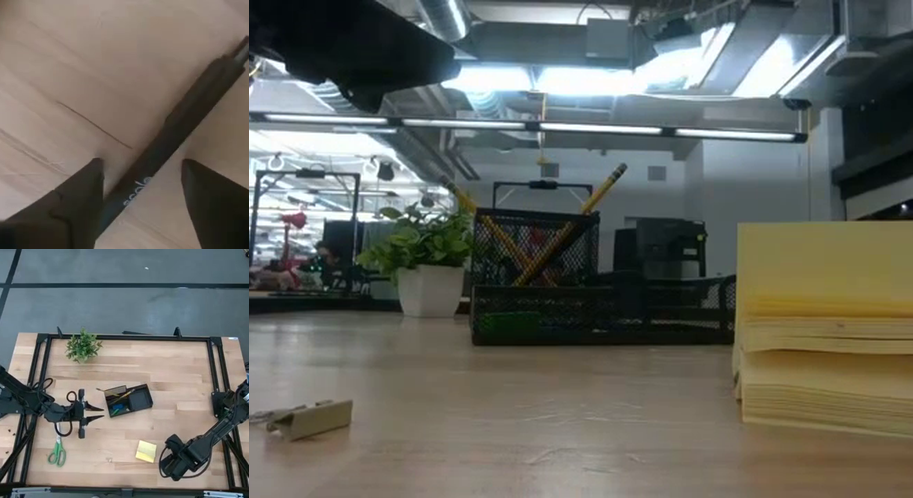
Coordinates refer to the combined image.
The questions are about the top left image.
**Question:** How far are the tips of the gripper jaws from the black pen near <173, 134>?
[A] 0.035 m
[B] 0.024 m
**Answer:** B

